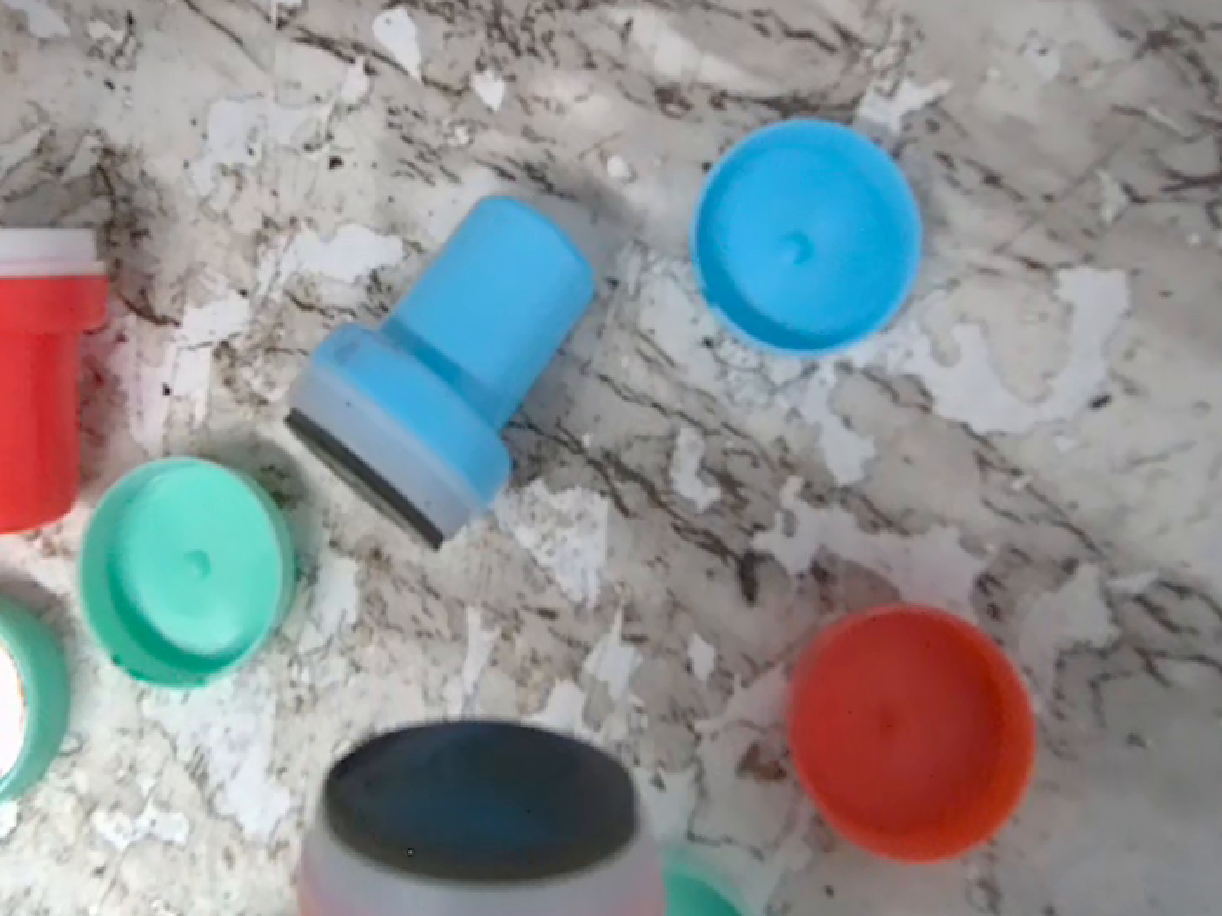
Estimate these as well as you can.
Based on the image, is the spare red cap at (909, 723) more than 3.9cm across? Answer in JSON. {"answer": false}
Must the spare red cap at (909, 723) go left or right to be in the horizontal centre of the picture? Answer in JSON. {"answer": "left"}
